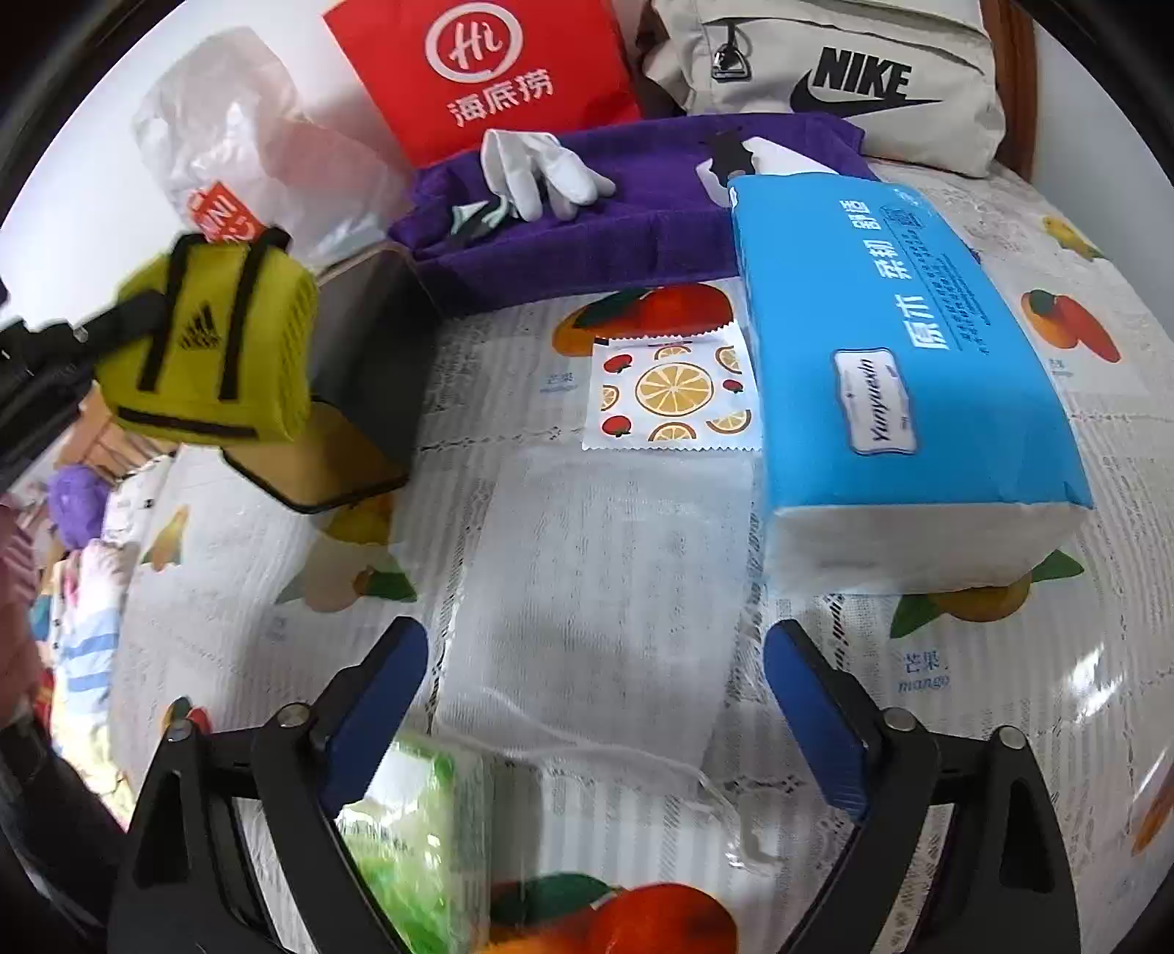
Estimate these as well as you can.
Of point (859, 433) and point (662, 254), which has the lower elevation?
point (662, 254)

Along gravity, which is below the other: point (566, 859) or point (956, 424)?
point (566, 859)

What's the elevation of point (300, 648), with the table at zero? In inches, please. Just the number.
0.0

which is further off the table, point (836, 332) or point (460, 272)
point (836, 332)

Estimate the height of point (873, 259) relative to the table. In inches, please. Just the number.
2.4

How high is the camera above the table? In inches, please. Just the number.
5.1

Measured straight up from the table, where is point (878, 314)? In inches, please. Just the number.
2.3

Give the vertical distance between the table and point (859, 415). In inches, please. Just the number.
2.2

